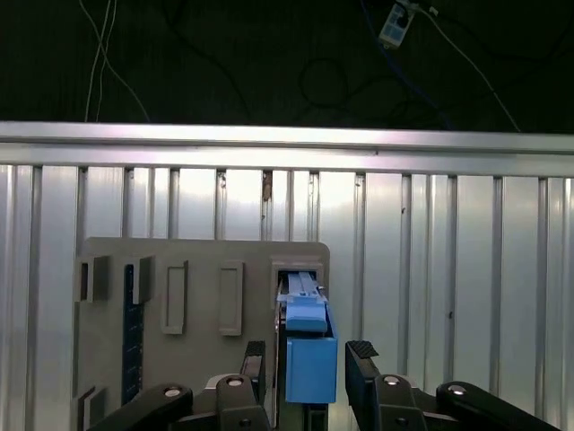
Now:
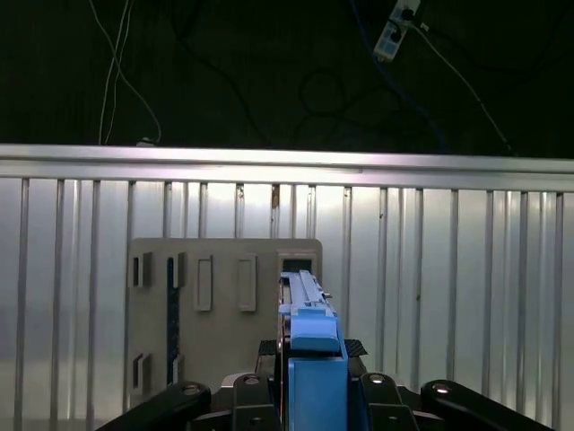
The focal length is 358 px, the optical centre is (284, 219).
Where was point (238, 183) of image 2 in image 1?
[219, 169]
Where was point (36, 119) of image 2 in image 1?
[16, 112]
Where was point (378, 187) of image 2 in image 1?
[399, 173]
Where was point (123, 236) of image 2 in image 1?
[71, 238]
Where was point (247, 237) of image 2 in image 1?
[232, 239]
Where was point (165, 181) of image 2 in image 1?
[125, 167]
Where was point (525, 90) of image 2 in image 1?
[542, 78]
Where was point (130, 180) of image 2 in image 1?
[80, 166]
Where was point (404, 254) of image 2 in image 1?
[432, 259]
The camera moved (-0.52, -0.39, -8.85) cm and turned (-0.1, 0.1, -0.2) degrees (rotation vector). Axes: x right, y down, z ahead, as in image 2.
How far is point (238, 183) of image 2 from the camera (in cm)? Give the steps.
In image 1: (219, 169)
Lens distortion: small
Corrected for the turn = (219, 169) rotated by (0.1, -0.1, 0.2) degrees = (219, 168)
Parallax in x = 219 - 238 = -19 px
Pixels from centre = 219 - 284 = -65 px
Depth = (focal length * move right - pixels from centre * move ahead) / parallax = (358 * (-0.52) - (-65) * (-8.85)) / (-19) = (-186.16 - 575.25) / (-19) = -761.41 / (-19) = 40.1 cm
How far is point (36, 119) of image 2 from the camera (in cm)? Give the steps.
In image 1: (16, 112)
Lens distortion: small
Corrected for the turn = (16, 112) rotated by (0.1, -0.1, 0.2) degrees = (15, 110)
Parallax in x = 15 - 36 = -21 px
Pixels from centre = 15 - 284 = -269 px
Depth = (focal length * move right - pixels from centre * move ahead) / parallax = (358 * (-0.52) - (-269) * (-8.85)) / (-21) = (-186.16 - 2380.65) / (-21) = -2566.81 / (-21) = 122.2 cm
